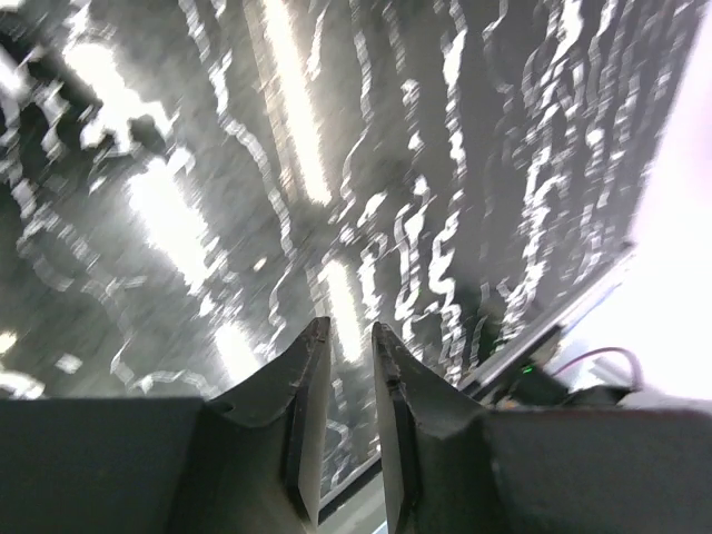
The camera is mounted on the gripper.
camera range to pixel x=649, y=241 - 681 mm.
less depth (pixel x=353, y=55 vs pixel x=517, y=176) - Pixel x=353, y=55.
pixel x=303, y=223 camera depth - 248 mm.
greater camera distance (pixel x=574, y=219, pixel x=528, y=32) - Pixel x=574, y=219.
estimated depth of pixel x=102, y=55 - 155 mm.
